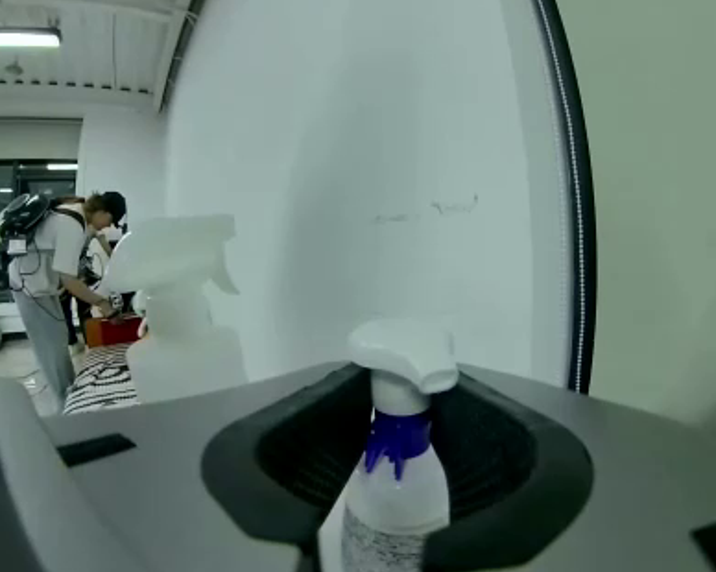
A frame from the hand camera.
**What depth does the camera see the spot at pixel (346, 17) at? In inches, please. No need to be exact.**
Maybe 9 in.

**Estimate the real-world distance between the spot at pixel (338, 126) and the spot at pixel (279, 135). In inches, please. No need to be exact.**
6 in

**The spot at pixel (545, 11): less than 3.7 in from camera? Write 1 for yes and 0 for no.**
0

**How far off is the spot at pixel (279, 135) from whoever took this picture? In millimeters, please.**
Roughly 387 mm from the viewpoint.

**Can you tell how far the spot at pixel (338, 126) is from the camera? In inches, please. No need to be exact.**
The camera is 11 in from the spot at pixel (338, 126).

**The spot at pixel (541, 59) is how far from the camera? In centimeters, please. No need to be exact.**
It's 17 cm away.

